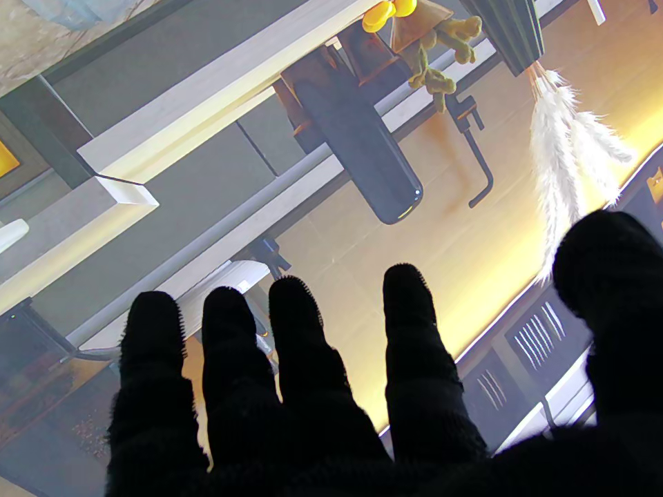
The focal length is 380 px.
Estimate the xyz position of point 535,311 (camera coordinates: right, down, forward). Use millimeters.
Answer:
(359, 111, 662)

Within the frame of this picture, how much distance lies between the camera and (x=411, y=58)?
0.534 meters

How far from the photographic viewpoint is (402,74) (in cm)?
53.2

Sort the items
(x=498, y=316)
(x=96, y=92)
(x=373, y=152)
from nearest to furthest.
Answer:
(x=96, y=92)
(x=373, y=152)
(x=498, y=316)

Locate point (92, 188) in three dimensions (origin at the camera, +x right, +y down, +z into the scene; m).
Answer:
(-0.273, -0.068, 0.428)

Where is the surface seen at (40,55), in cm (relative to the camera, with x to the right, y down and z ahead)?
(-28.6, -19.0, 36.5)

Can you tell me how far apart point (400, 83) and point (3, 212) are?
51.0cm

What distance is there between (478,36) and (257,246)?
45.5 cm

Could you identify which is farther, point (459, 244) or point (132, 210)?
point (459, 244)

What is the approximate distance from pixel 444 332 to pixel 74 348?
0.509 m

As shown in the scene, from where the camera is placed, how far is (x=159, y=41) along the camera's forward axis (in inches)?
17.22

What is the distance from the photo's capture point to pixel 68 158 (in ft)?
1.373

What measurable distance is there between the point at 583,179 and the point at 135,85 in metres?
0.722

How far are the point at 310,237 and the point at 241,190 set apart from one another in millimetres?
110

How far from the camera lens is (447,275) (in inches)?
23.29

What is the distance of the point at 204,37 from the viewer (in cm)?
45.2

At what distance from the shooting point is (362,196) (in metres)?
0.531

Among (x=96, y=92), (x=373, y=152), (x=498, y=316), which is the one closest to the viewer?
(x=96, y=92)

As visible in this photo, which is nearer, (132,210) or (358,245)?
(132,210)

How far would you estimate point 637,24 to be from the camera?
68.1 cm

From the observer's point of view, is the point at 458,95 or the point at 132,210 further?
the point at 458,95

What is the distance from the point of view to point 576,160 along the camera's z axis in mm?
661

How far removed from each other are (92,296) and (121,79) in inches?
9.96
